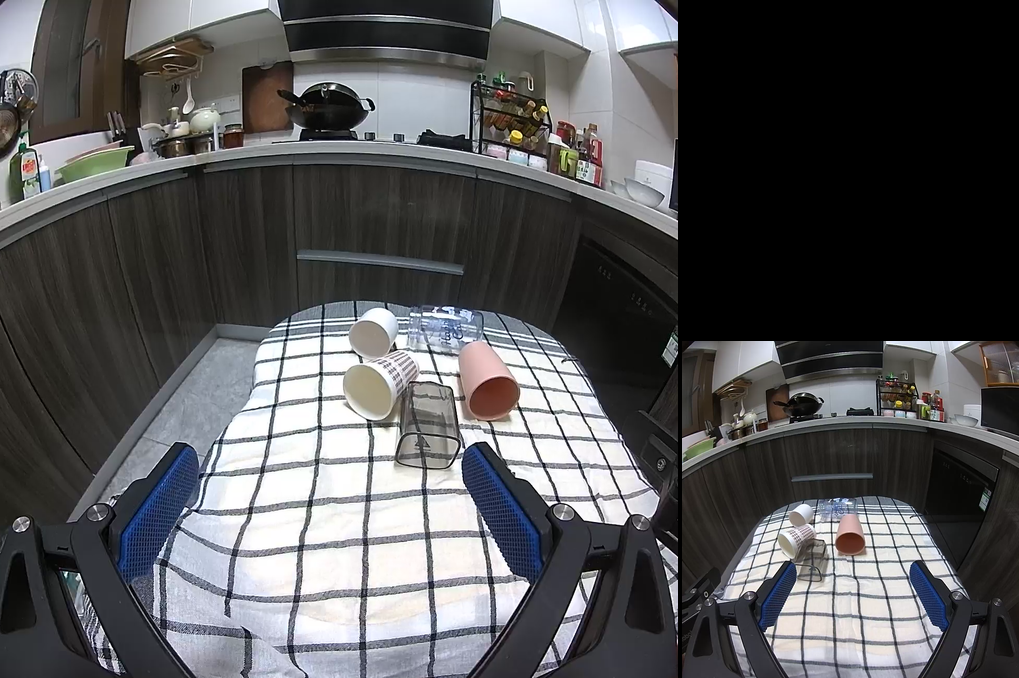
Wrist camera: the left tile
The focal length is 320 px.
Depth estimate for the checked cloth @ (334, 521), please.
The checked cloth @ (334, 521) sits about 27.4 cm away.
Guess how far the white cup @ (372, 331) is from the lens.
Depth: 48.0 cm.
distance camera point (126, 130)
I'd estimate 99.9 cm.
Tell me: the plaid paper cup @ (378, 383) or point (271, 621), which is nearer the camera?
It looks like point (271, 621) is nearer.
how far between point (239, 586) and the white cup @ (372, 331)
Estimated: 37.9 cm.
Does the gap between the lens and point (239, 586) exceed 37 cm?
no
